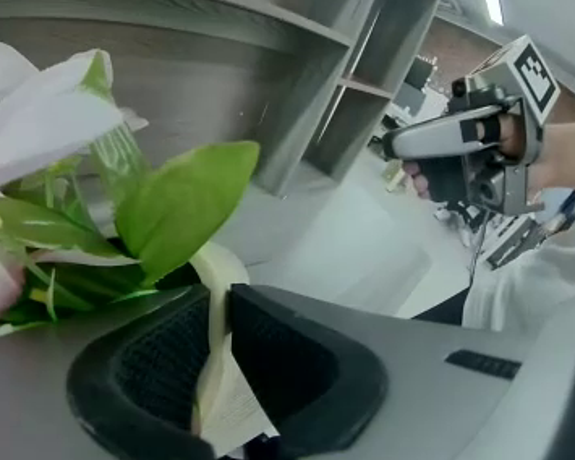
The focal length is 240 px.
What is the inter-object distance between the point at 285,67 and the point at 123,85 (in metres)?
0.312

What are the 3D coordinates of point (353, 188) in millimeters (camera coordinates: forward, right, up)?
(725, 195, 114)

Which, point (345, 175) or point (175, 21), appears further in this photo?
point (345, 175)

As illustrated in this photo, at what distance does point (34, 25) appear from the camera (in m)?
0.120

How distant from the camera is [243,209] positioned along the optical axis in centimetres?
47.1

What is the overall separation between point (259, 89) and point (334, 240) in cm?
34.7

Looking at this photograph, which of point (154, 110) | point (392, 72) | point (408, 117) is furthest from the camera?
point (408, 117)

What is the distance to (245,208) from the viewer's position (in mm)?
477

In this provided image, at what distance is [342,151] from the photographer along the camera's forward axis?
674 millimetres

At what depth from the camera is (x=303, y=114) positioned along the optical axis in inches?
16.85

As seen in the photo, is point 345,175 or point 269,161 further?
point 345,175

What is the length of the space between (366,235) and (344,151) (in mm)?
241

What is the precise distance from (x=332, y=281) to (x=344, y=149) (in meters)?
0.381

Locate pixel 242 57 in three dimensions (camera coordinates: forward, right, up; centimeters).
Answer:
(35.6, -6.7, 30.2)

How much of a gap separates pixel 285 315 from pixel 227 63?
41.9 centimetres

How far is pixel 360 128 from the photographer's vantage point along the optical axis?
0.618 m

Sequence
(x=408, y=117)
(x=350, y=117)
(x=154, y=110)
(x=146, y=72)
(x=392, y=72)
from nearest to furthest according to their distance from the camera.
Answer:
1. (x=146, y=72)
2. (x=154, y=110)
3. (x=392, y=72)
4. (x=350, y=117)
5. (x=408, y=117)

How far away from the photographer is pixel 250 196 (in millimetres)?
505

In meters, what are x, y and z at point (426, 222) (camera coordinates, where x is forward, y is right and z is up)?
(2.486, 1.405, 0.022)

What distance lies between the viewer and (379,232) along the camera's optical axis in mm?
630

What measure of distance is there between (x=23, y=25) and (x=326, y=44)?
0.462 metres

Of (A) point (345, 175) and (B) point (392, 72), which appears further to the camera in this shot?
(A) point (345, 175)

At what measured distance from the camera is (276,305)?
100 millimetres
